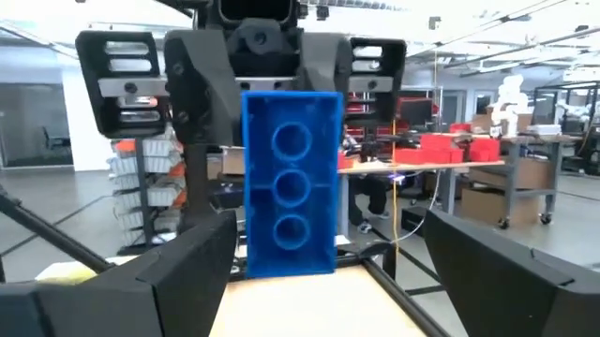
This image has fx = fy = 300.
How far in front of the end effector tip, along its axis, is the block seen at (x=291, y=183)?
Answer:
0.005 m
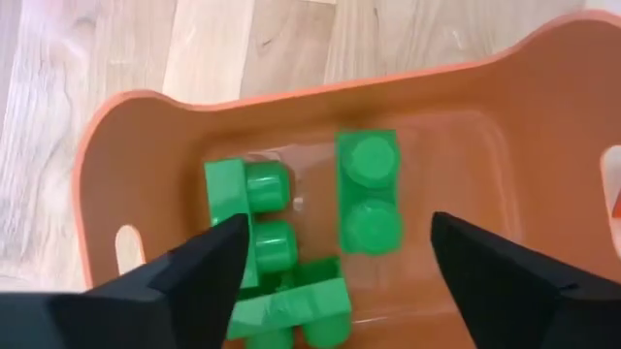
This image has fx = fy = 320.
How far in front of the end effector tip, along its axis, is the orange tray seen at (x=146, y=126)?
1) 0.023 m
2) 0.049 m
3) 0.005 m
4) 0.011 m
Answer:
1
